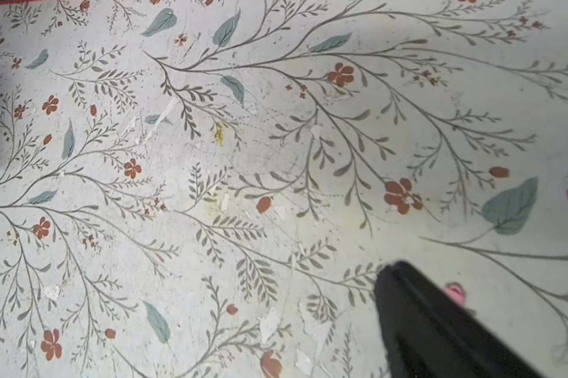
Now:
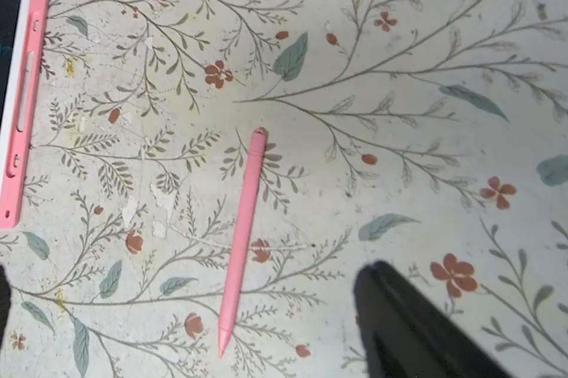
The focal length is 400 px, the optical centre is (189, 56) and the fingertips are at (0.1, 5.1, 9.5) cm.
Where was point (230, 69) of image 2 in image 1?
[420, 195]
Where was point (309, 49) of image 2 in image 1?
[539, 201]
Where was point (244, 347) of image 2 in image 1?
out of view
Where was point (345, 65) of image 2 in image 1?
out of view
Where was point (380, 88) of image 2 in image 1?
out of view
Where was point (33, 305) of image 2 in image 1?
out of view
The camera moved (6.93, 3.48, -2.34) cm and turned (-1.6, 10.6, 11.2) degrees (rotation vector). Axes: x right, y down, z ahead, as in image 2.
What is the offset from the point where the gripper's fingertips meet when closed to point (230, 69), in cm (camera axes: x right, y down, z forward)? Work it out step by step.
Match in image 1: (420, 195)
Lens distortion: small
With the camera's turn undone = (420, 195) rotated by (1.6, -10.6, -11.2) degrees = (348, 135)
Shift in x = 348 - 230 = 118 px
Pixels from centre = 348 - 189 = 159 px
Depth = (focal length * move right - pixels from centre * move ahead) / shift = (400 * 6.93 - 159 * (-2.34)) / 118 = (2772 - (-372.06)) / 118 = 3144.06 / 118 = 26.6 cm
Right of the camera = (x - centre x) * depth / focal length = (230 - 189) * 26.6 / 400 = 2.7 cm
Down from the camera = (y - centre y) * depth / focal length = (69 - 56) * 26.6 / 400 = 0.9 cm
From the fingertips = (right, down, depth) - fingertips = (2.7, 0.9, 26.6) - (0.1, 5.1, 9.5) = (2.6, -4.2, 17.1) cm
Between the fingers? no
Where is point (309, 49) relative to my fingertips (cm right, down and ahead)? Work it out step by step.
Match in image 1: (539, 201)
Lens distortion: small
With the camera's turn undone = (539, 201) rotated by (1.6, -10.6, -11.2) degrees = (440, 116)
Shift in x = 440 - 309 = 131 px
Pixels from centre = 440 - 189 = 251 px
Depth = (focal length * move right - pixels from centre * move ahead) / shift = (400 * 6.93 - 251 * (-2.34)) / 131 = (2772 - (-587.34)) / 131 = 3359.34 / 131 = 25.6 cm
Right of the camera = (x - centre x) * depth / focal length = (309 - 189) * 25.6 / 400 = 7.7 cm
Down from the camera = (y - centre y) * depth / focal length = (49 - 56) * 25.6 / 400 = -0.4 cm
From the fingertips = (right, down, depth) - fingertips = (7.7, -0.4, 25.6) - (0.1, 5.1, 9.5) = (7.6, -5.5, 16.1) cm
Between the fingers? no
